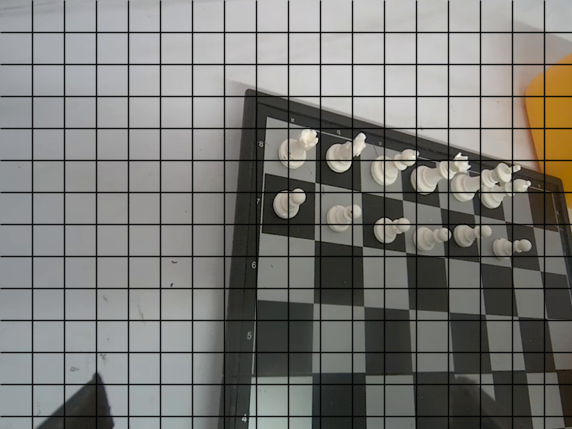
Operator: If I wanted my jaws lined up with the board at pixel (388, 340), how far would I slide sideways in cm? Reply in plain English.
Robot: Compared with the fingertips, the board at pixel (388, 340) sits off to the side by 7.0 cm to the right.
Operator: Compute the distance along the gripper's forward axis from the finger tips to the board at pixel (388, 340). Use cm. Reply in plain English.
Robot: Counting only the direction the gripper points, the board at pixel (388, 340) is ahead of the jaw tips by 10.1 cm.
